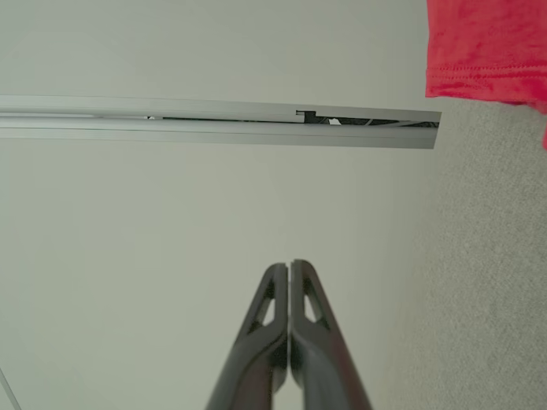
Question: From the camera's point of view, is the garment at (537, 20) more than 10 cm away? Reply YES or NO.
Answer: YES.

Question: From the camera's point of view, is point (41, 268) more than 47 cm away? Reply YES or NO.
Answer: YES.

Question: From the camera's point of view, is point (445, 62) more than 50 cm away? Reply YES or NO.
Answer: NO.

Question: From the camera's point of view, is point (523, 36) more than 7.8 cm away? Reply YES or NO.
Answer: YES.

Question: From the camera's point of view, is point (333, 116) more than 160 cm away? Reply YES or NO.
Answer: NO.

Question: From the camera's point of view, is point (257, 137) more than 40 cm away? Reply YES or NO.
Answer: YES.

